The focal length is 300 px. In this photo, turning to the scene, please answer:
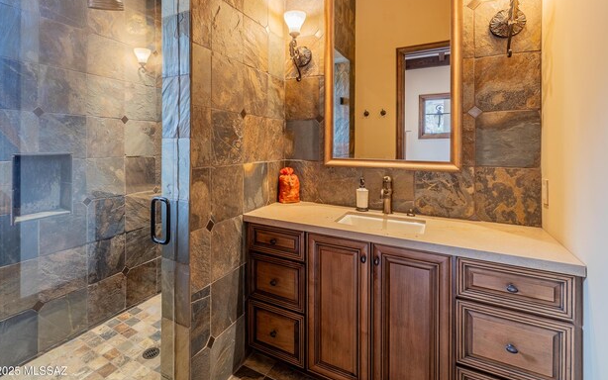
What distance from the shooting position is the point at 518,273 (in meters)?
1.20

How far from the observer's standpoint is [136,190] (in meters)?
2.47

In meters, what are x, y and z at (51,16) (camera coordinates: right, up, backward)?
(-1.55, 1.07, -1.86)

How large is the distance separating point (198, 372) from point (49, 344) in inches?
45.8

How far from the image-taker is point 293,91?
2.25 meters

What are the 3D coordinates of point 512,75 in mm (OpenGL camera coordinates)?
(1116, 612, -1629)

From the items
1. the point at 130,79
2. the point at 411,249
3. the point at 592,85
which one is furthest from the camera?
the point at 130,79

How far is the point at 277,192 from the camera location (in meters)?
2.23

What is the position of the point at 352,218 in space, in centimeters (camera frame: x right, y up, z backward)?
(31, -18, -196)

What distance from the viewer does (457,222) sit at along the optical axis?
5.70 ft

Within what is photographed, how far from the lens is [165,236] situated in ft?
5.02

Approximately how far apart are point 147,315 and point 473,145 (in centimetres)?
262

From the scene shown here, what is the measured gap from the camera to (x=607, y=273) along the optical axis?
92cm

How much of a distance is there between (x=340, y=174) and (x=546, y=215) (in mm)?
1168

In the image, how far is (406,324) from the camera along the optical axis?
4.71 feet

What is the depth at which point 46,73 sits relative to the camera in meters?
1.86

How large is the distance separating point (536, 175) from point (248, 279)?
1728mm

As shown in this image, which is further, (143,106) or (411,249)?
(143,106)

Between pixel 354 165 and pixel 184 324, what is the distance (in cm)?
137

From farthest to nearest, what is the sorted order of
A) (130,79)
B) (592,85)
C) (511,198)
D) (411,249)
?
1. (130,79)
2. (511,198)
3. (411,249)
4. (592,85)

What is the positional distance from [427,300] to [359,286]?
319 mm

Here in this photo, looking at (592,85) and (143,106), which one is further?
(143,106)

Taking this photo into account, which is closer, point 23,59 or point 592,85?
point 592,85
